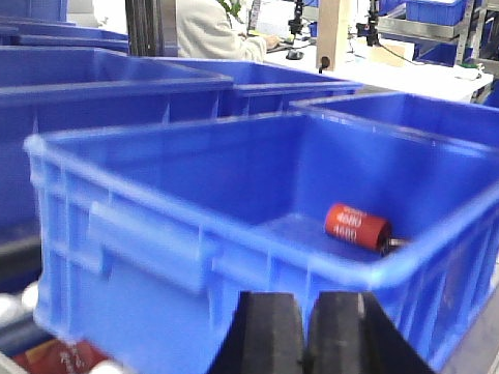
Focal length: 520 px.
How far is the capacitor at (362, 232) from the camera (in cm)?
69.8
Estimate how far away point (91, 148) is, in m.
0.46
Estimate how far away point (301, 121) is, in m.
0.72
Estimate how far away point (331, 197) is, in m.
0.73
